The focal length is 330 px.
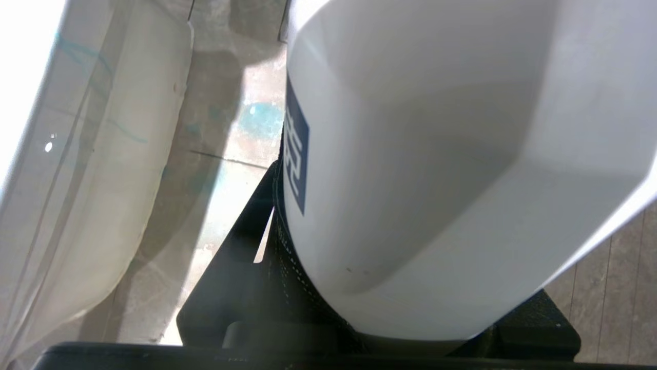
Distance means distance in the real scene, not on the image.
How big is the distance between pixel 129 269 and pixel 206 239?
12.5 cm

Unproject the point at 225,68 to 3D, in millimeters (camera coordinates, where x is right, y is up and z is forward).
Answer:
(-184, 207, 587)

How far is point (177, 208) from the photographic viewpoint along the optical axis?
1.805ft

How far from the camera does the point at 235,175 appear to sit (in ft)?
1.88

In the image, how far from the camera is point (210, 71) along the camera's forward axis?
1.924 feet

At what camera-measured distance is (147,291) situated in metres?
0.53

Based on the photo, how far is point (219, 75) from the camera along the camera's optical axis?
0.59 m

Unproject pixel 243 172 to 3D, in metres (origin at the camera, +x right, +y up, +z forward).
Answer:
(-0.148, 0.021, 0.575)

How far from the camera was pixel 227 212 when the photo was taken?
0.56 metres

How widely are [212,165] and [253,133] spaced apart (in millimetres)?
90

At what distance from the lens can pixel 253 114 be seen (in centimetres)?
59.0

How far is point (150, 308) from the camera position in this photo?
0.52 meters

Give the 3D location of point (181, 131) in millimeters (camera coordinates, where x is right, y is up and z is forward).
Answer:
(-252, 91, 565)

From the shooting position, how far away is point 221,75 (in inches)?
23.07
